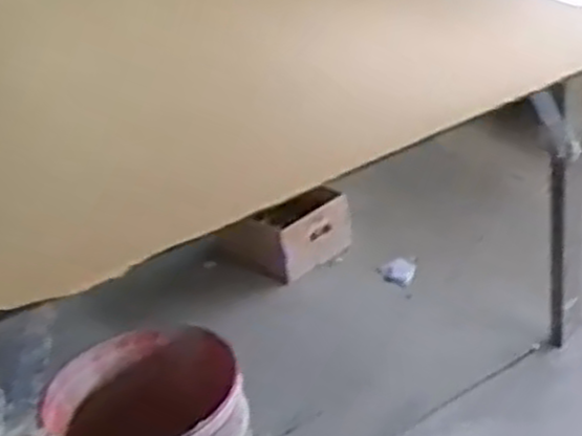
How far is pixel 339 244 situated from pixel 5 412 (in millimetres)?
1393

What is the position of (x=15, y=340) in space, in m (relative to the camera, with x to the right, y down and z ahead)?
(-0.349, 0.158, 1.094)

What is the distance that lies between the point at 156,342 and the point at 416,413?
0.594 m

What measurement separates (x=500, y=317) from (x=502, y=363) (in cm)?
19.6

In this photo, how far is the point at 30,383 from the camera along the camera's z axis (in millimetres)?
1072

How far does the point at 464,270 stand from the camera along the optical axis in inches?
86.13

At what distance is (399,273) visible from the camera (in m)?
2.213

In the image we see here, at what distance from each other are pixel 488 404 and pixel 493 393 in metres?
0.054

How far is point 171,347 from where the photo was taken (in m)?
1.411

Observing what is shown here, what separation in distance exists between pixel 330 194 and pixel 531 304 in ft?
2.207

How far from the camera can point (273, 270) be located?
7.902 ft

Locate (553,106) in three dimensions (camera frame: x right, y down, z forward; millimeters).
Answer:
(498, -213, 1542)

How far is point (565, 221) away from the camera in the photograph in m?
1.727

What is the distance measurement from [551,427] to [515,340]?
38.1 cm

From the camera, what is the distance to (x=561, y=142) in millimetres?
1584

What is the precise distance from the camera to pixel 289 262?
233.2 centimetres

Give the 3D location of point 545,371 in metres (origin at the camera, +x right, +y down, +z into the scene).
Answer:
(0.567, 0.342, 1.773)

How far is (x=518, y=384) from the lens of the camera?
1730 millimetres
